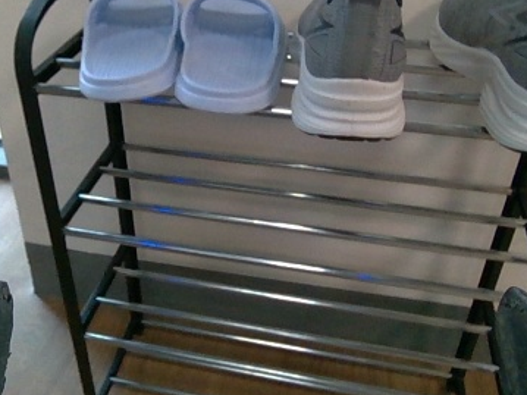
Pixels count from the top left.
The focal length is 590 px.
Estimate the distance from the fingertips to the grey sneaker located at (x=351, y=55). about 14.0 in
